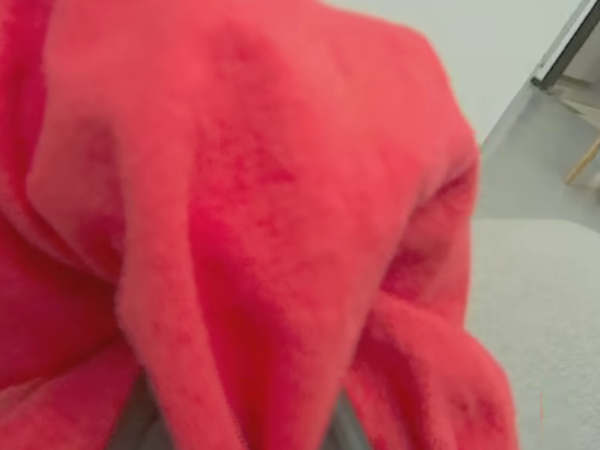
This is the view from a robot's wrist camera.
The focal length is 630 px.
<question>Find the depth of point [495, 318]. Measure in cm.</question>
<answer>~55.8 cm</answer>
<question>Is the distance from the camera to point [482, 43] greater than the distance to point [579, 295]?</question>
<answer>yes</answer>
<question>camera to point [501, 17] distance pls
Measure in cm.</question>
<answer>~94.8 cm</answer>
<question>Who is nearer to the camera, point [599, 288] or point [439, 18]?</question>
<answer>point [599, 288]</answer>
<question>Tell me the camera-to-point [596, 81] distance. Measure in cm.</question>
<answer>~433.7 cm</answer>
